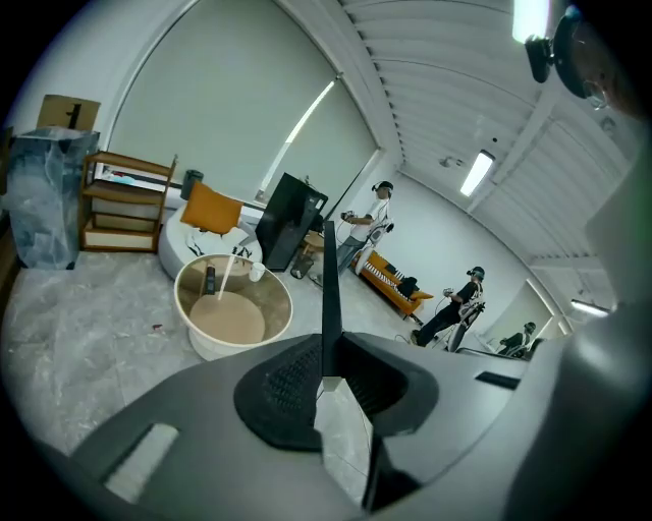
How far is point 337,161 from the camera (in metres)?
2.269

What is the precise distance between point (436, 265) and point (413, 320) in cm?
134.9

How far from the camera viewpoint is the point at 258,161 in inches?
58.96

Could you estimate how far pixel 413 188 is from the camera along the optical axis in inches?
125.64

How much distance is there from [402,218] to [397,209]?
0.836 ft

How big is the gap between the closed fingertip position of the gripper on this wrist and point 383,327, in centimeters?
237.9

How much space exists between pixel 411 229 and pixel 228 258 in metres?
3.565

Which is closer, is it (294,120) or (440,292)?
(294,120)

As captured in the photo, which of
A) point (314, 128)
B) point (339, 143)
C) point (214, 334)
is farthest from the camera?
point (339, 143)

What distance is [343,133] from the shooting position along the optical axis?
6.367 ft

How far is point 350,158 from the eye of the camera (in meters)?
2.404

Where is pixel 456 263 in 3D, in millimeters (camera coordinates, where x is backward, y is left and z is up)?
(-2779, -2821, -86)

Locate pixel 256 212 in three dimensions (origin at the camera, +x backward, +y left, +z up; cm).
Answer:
(-190.2, 95.3, 63.0)

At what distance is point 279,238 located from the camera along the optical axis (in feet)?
4.847

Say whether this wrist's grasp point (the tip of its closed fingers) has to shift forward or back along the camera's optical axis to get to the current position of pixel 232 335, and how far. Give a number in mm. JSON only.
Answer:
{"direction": "forward", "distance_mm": 603}

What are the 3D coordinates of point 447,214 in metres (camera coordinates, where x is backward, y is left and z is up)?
(-2.842, -2.672, 1.003)

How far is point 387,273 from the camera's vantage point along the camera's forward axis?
3.333 metres

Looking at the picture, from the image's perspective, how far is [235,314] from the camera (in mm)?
825

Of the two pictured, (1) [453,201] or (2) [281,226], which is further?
(1) [453,201]

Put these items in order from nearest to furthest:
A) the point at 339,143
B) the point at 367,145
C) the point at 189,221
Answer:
1. the point at 189,221
2. the point at 339,143
3. the point at 367,145

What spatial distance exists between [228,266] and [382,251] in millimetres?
3378

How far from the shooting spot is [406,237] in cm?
331.4

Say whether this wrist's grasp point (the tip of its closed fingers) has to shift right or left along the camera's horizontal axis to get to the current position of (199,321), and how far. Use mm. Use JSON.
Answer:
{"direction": "left", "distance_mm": 684}

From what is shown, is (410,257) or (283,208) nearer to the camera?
(283,208)

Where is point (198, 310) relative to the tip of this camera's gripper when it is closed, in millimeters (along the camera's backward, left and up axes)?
(-567, 721, -233)

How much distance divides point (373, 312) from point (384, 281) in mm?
923

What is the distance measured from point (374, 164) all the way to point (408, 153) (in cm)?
83.2
